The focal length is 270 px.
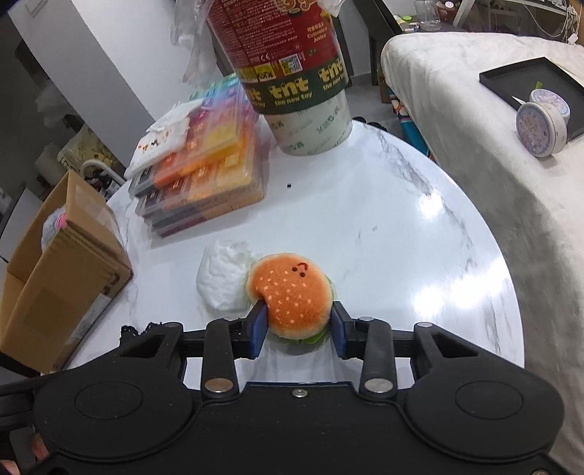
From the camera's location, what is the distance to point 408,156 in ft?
0.72

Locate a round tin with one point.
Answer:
(540, 124)

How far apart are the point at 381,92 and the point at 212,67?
1459 mm

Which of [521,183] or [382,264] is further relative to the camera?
[521,183]

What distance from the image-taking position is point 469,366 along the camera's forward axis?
5.7 cm

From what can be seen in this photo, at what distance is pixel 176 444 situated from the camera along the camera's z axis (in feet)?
0.12

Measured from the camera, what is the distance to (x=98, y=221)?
0.23 m

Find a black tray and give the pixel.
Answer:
(536, 77)

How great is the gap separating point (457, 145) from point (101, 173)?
1.25 meters

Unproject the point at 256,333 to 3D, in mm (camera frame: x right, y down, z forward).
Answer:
(-17, 37, 104)

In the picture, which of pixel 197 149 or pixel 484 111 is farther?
pixel 484 111

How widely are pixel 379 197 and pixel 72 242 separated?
0.27 meters

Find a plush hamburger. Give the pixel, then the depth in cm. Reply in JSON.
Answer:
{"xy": [290, 296], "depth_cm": 12.4}

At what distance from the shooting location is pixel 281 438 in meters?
0.04

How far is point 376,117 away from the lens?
1.34m

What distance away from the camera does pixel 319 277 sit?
0.436 feet

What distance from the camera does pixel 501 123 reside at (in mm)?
507

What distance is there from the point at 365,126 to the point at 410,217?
12.4 centimetres

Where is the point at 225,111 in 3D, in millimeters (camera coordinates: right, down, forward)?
(-74, -128, 241)

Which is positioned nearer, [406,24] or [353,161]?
[353,161]
